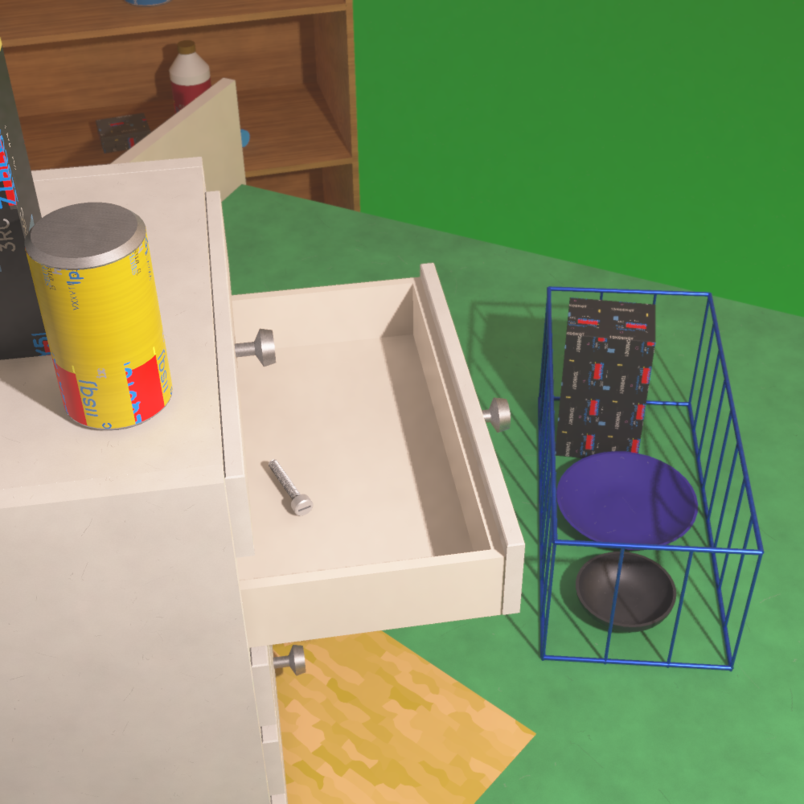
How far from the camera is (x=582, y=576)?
121.6 centimetres

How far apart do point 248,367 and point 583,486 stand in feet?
1.473

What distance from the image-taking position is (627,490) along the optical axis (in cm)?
133.7

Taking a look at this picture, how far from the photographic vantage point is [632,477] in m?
1.345

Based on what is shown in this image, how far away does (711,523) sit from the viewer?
1.302 metres

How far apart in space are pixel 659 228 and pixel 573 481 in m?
1.686

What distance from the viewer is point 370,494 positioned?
0.933 meters

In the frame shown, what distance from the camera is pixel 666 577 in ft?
3.967

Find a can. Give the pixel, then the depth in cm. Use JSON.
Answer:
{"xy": [100, 313], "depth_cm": 67.0}

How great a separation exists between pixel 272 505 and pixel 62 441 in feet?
0.773

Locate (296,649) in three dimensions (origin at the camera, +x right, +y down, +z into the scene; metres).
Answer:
(-0.095, 0.222, 1.096)

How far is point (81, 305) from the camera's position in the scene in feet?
2.180

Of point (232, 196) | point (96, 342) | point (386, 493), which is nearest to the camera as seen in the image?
point (96, 342)

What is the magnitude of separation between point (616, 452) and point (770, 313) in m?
0.385

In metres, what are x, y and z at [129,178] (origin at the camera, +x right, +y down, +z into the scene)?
(-0.215, -0.176, 0.960)

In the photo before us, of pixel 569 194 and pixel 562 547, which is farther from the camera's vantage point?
pixel 569 194

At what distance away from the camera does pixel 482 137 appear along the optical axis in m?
3.243

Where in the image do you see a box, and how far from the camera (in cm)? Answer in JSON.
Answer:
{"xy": [605, 376], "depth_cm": 130.4}

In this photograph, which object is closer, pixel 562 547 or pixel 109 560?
pixel 109 560
